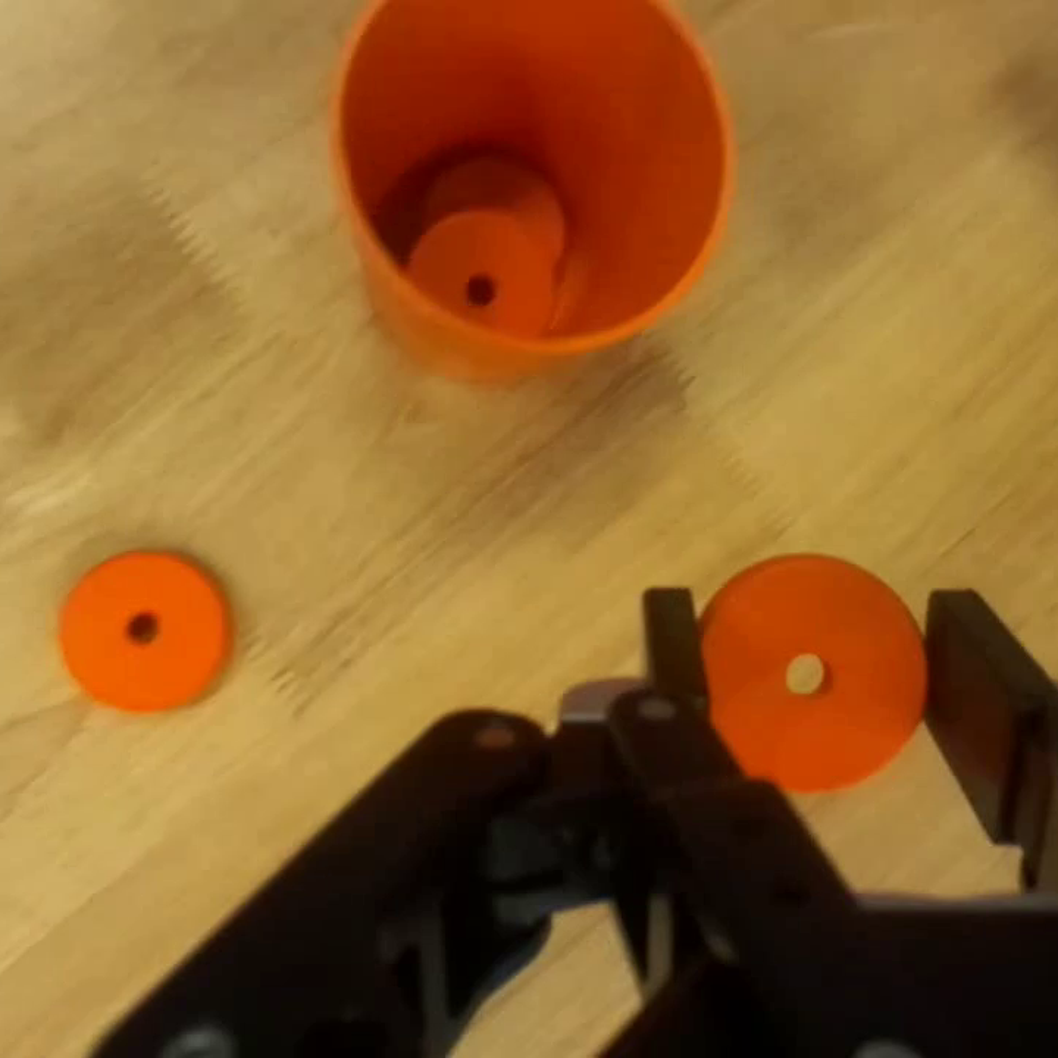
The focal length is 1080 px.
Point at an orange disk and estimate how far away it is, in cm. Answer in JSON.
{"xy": [808, 626], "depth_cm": 16.3}
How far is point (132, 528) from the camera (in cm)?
25.6
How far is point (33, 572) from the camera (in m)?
0.250
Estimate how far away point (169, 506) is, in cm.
25.9
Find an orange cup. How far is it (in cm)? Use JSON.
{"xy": [509, 97], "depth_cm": 25.0}
